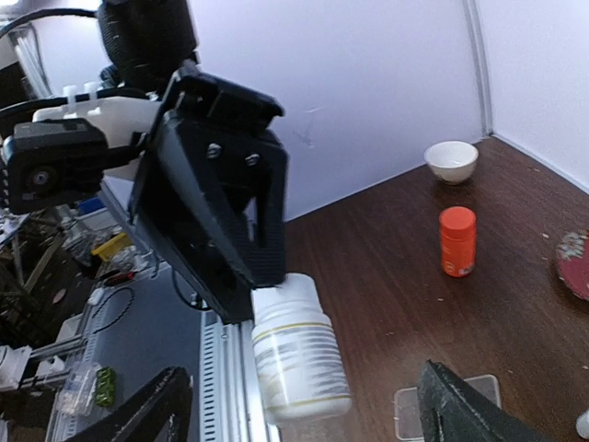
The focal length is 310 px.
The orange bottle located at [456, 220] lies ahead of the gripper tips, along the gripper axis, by 31.2 centimeters.
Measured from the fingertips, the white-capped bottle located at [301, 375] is 0.4 centimeters away.
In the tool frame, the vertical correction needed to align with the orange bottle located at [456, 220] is 8.0 centimeters down.
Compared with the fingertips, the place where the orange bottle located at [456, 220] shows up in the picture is higher.
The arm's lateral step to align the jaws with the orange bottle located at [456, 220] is 22.4 centimeters right.
